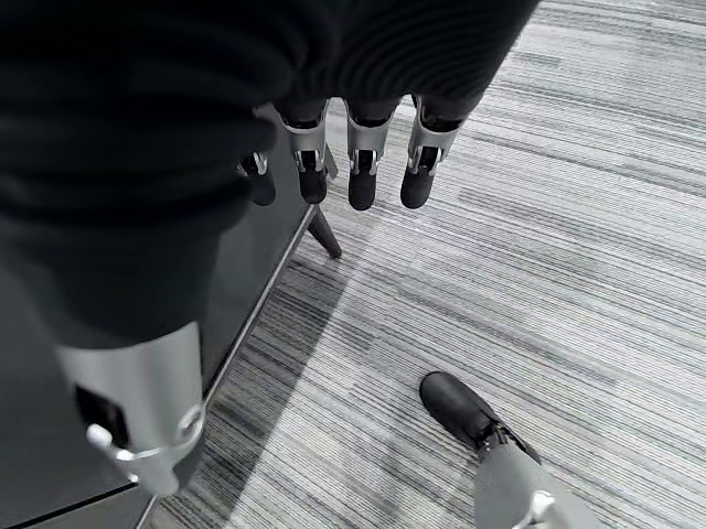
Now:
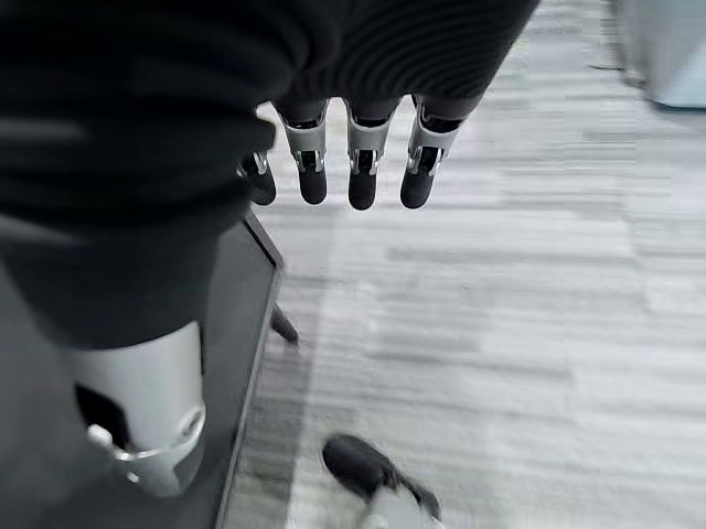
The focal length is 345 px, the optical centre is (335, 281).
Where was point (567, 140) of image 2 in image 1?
out of view
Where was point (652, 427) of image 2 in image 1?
[682, 461]
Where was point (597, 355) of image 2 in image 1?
[656, 370]
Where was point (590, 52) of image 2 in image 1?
out of view
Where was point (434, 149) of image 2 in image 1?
on the gripper
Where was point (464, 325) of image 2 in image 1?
[516, 293]
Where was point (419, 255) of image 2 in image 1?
[497, 205]
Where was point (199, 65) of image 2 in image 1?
on the gripper
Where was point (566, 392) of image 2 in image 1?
[600, 395]
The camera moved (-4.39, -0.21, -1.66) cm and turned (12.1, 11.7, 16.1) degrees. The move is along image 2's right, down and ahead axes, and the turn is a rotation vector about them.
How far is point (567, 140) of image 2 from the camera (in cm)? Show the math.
Same point in image 1: out of view, so can't triangulate
Estimated depth ≈ 75.4 cm
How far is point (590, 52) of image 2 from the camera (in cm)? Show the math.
Same point in image 1: out of view, so can't triangulate
Estimated depth ≈ 85.5 cm
